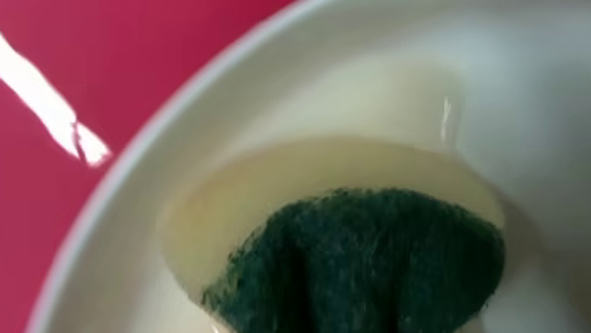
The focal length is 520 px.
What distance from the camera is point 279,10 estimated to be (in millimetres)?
97

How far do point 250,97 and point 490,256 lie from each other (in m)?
0.052

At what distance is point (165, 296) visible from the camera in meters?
0.098

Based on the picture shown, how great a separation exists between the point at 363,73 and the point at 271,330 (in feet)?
0.154

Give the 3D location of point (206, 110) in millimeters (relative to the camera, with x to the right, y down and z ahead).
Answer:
(-15, -10, 94)

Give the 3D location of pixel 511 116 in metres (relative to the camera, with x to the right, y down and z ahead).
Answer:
(0.039, -0.009, 0.090)

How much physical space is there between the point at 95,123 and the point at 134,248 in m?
0.024

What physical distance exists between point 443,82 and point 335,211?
30 millimetres

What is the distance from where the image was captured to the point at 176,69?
98mm

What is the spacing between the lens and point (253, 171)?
0.094 metres

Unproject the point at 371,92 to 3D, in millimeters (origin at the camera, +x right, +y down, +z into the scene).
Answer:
(13, -13, 91)

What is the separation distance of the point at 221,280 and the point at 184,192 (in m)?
0.017

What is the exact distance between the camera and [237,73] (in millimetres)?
94

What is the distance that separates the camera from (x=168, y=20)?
98 millimetres

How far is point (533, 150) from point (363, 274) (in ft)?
0.127

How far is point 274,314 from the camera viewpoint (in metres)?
0.088

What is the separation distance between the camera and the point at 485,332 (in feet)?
0.310

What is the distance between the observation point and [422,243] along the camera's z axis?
88mm
